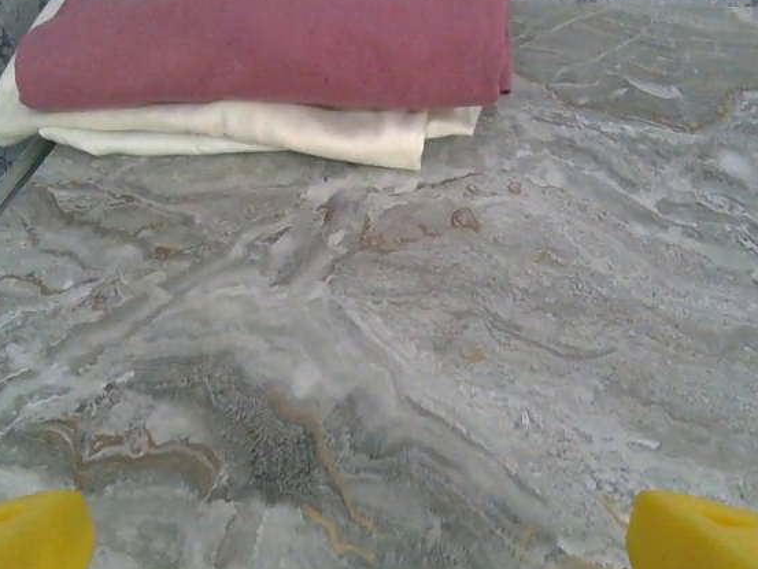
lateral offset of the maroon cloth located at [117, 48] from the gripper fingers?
Left by 120 mm.

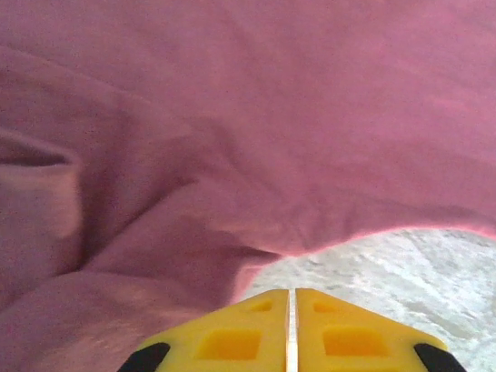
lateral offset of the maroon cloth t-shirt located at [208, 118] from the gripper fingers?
Left by 32 mm.

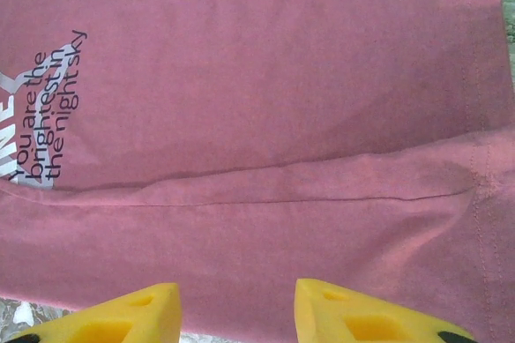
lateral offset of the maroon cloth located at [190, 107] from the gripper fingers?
Left by 31 mm.

